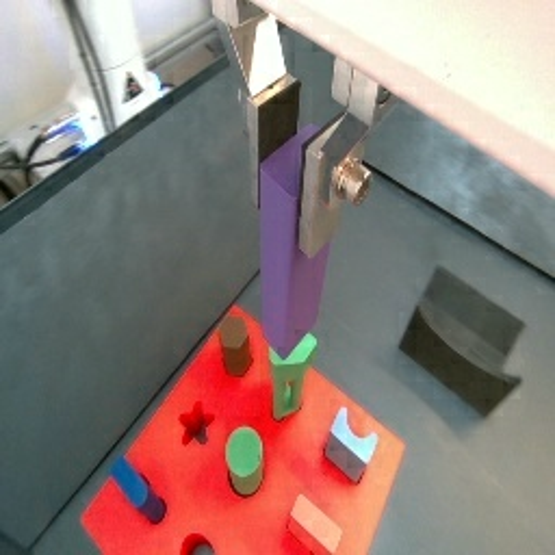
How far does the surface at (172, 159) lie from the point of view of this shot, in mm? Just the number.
437
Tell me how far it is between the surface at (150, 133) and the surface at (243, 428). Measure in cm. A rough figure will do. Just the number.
29
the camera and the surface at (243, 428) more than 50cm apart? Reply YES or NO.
NO
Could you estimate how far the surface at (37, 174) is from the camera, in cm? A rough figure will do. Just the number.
59
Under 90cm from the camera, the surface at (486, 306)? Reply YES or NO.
YES
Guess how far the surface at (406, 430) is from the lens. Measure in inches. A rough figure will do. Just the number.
16
